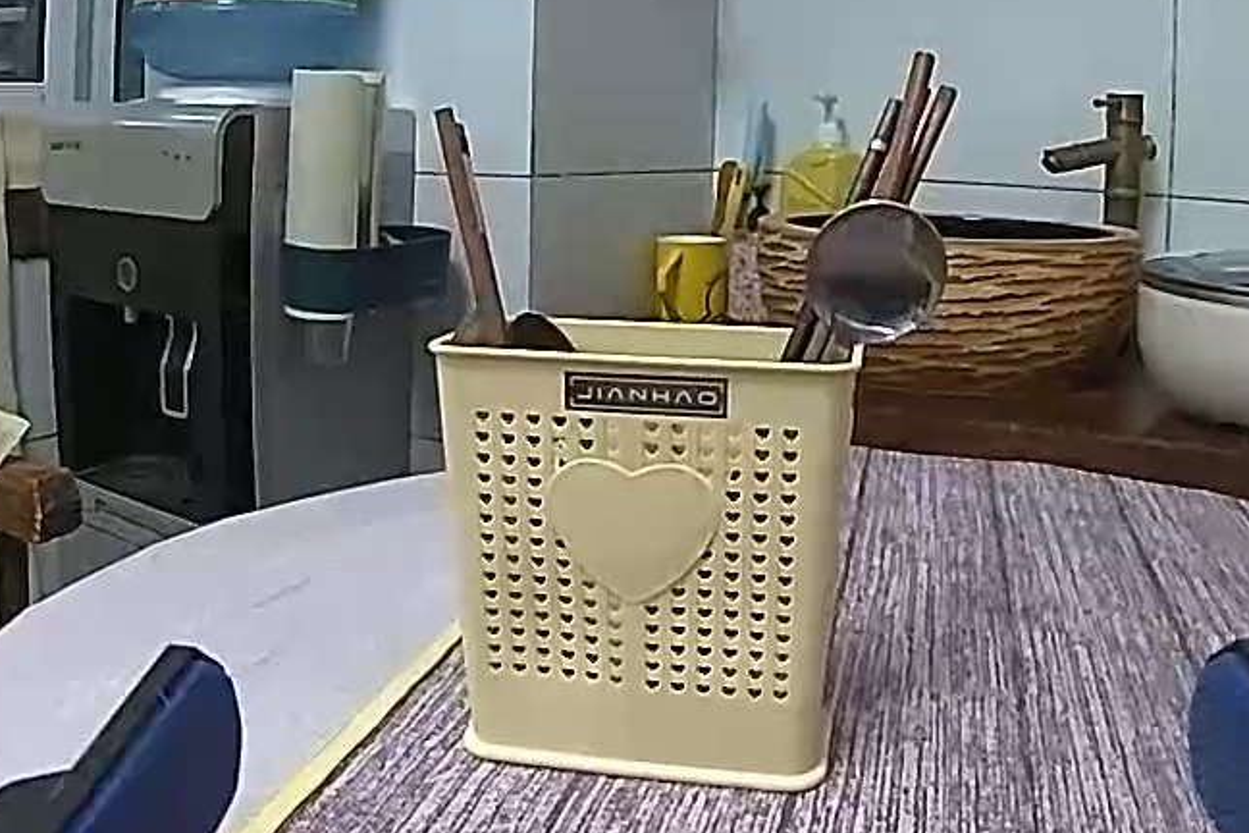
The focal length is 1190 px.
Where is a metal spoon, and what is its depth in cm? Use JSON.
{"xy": [877, 257], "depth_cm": 38.7}
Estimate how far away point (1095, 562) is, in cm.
62.6
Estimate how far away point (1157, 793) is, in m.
0.381
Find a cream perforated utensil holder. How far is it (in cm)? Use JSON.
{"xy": [640, 492], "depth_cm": 38.5}
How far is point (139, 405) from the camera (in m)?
1.165
